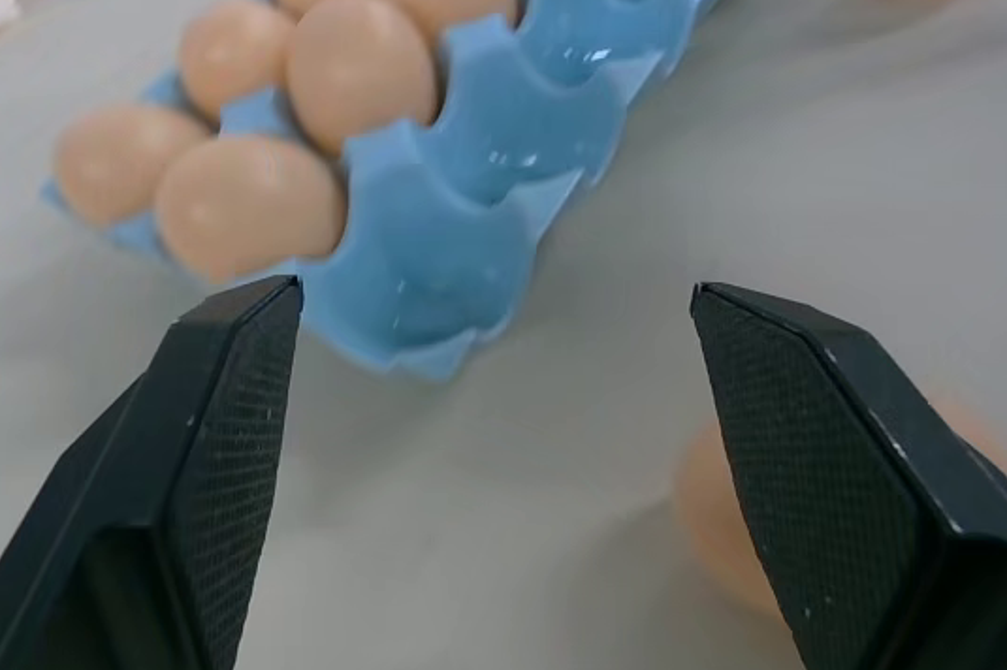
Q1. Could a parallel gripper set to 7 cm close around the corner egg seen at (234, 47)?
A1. yes

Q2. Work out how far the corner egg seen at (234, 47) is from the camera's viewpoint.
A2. 22 cm

